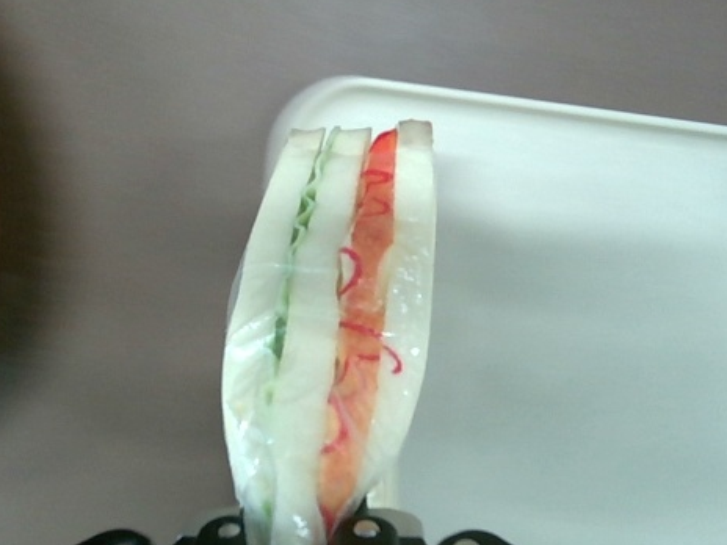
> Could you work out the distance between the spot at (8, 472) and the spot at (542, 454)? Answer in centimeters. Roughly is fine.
27 centimetres
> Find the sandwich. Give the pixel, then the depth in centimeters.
(331, 326), 13 centimetres
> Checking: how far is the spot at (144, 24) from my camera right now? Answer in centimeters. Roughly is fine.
25 centimetres
